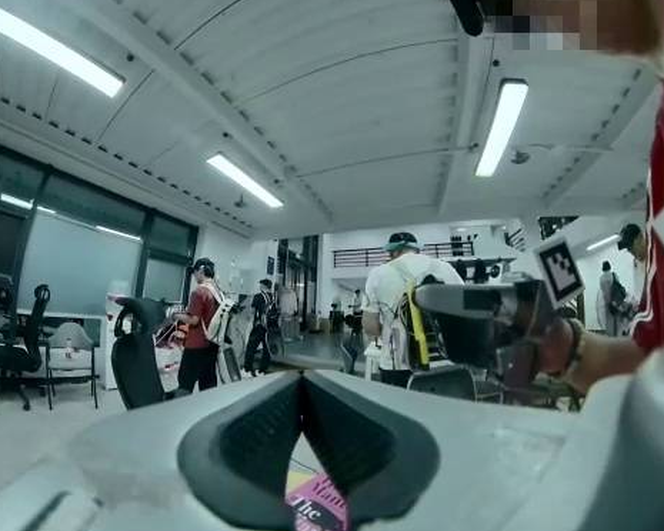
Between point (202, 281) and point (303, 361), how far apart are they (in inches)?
89.77

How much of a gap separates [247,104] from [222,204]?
219.2cm

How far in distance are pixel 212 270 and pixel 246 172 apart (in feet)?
3.517

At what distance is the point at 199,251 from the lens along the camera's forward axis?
10.762 ft

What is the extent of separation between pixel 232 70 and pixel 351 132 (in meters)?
1.219

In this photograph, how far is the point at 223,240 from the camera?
12.071 ft

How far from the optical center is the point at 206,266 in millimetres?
1775

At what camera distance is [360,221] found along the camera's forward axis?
3.703 metres

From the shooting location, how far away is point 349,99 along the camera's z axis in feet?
5.094

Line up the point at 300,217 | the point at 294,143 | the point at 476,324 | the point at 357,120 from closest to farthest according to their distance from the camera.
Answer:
the point at 476,324, the point at 357,120, the point at 294,143, the point at 300,217

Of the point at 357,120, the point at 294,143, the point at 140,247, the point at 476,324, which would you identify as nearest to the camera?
the point at 476,324

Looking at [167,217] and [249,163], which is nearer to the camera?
[249,163]

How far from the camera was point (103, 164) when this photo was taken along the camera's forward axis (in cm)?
158.6

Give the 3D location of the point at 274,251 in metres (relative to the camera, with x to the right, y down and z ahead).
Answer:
(-1.253, -0.299, 4.613)

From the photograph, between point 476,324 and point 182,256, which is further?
point 182,256

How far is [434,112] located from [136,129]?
116.57 inches

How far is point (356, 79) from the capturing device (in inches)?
53.58

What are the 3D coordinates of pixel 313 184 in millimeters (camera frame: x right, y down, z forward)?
(-237, -1122, 2869)

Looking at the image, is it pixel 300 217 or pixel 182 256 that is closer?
pixel 182 256

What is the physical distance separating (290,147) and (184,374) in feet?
8.181

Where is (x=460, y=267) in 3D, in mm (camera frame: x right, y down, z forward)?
(1637, 32, 2622)

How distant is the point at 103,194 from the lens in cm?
187.6

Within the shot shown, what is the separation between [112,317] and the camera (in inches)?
64.05
